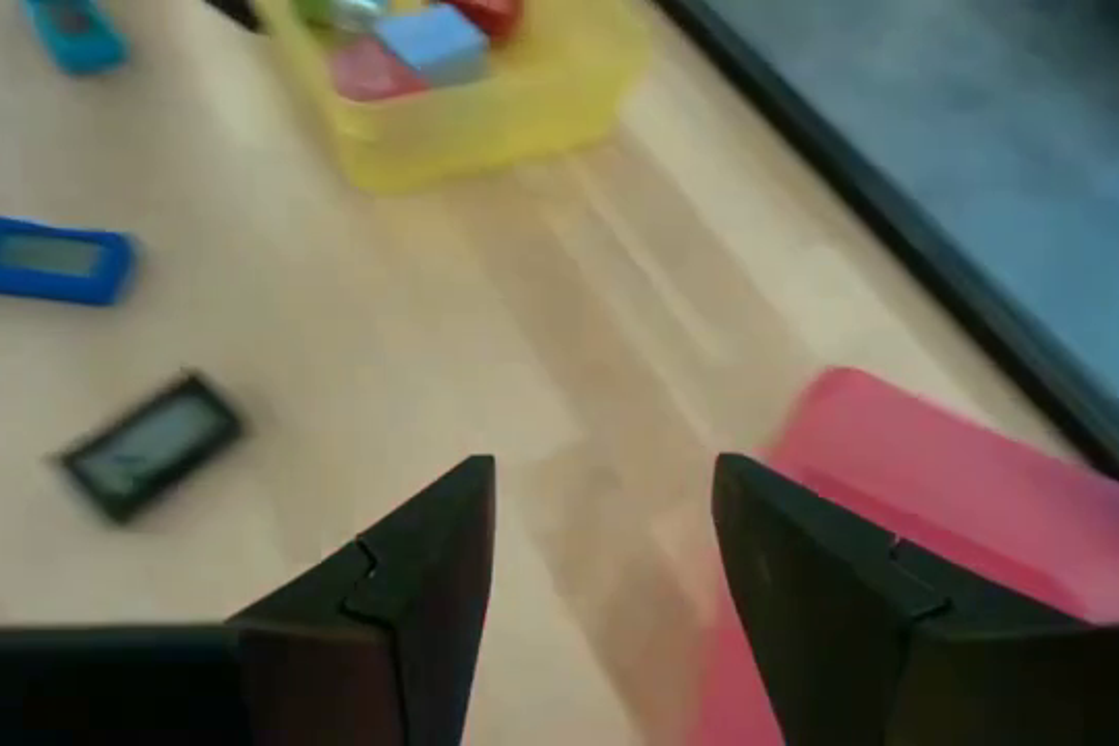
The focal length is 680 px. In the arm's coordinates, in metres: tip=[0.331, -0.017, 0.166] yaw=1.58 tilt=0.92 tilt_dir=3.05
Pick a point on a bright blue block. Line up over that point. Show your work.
Bright blue block: at (432, 38)
Going straight down, the gripper lands at: (514, 662)
Error right in the picture ≈ -0.064 m
Error up in the picture ≈ 0.340 m
Picture right, in the arm's axes = (cos(yaw), sin(yaw)) = (cos(1.58), sin(1.58)) = (-0.009, 1.000)
Picture up, in the arm's axes = (-sin(yaw), cos(yaw)) = (-1.000, -0.009)
Move = error right × picture right + error up × picture up = -0.064 × (-0.009, 1.000) + 0.340 × (-1.000, -0.009) = (-0.339, -0.067) m
New position = tip + move = (0.331, -0.017) + (-0.339, -0.067) = (-0.008, -0.084) m
Length of the move = √((-0.339)² + (-0.067)²) = 0.346 m
Lined up before the move (within 0.02 m)? 0.346 ≥ 0.02, so no
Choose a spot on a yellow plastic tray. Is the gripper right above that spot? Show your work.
Yellow plastic tray: at (409, 141)
Going straight down, the gripper lands at: (514, 662)
Error right in the picture ≈ -0.066 m
Error up in the picture ≈ 0.241 m
Picture right, in the arm's axes = (cos(yaw), sin(yaw)) = (cos(1.58), sin(1.58)) = (-0.009, 1.000)
Picture up, in the arm's axes = (-sin(yaw), cos(yaw)) = (-1.000, -0.009)
Move = error right × picture right + error up × picture up = -0.066 × (-0.009, 1.000) + 0.241 × (-1.000, -0.009) = (-0.240, -0.068) m
New position = tip + move = (0.331, -0.017) + (-0.240, -0.068) = (0.091, -0.085) m
Length of the move = √((-0.240)² + (-0.068)²) = 0.249 m
Lined up (within 0.02 m)? 0.249 ≥ 0.02, so no
